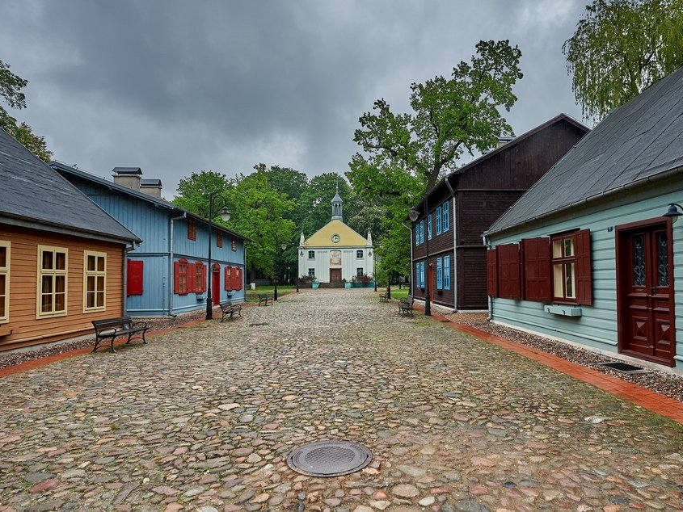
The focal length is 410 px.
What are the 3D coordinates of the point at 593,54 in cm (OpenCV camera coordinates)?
(971, -777, 1620)

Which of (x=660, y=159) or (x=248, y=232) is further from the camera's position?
(x=248, y=232)

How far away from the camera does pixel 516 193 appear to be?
18099 millimetres

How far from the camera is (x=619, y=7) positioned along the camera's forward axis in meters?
15.7

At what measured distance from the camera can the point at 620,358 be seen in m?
7.83

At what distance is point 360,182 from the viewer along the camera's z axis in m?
26.1

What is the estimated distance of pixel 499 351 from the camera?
926 centimetres

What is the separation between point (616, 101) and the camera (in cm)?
1596

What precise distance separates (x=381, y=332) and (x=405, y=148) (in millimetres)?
16506

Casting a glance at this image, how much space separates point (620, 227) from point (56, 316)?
1297cm

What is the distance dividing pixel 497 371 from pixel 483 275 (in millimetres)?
11474

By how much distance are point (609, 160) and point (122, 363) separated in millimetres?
11470

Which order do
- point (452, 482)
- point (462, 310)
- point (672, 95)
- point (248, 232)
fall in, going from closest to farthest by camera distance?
point (452, 482)
point (672, 95)
point (462, 310)
point (248, 232)

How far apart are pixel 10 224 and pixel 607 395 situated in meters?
11.5

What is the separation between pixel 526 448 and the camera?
158 inches

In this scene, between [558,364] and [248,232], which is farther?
[248,232]

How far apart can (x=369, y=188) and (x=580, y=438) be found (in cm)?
2293

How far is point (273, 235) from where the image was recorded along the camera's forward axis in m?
43.4

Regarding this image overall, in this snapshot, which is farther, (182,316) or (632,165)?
(182,316)

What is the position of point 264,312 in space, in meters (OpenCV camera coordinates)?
(-3.75, 2.78, 20.06)

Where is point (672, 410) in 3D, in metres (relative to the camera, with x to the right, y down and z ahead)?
(3.96, 1.85, 5.06)

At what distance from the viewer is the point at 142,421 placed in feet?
15.9

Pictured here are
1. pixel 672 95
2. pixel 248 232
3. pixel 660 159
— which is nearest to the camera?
pixel 660 159
